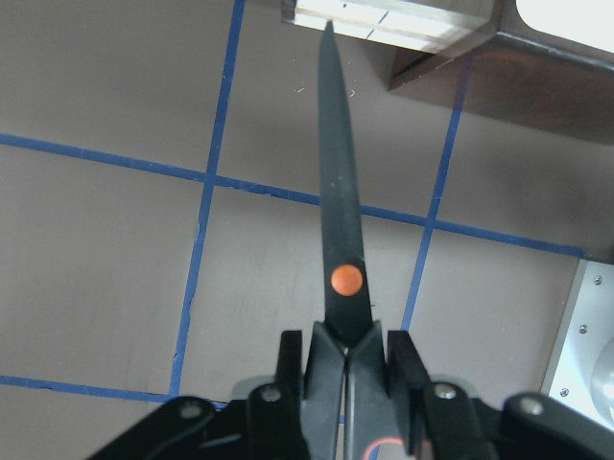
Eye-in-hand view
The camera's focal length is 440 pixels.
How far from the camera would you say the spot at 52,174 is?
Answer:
About 42.6 centimetres.
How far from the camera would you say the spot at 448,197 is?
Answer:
About 48.3 centimetres.
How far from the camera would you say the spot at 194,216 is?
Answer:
About 44.8 centimetres.
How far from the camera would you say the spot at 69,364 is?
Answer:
About 44.9 centimetres.
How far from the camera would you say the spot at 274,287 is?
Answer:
About 46.8 centimetres.
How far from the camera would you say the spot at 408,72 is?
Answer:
About 39.7 centimetres.
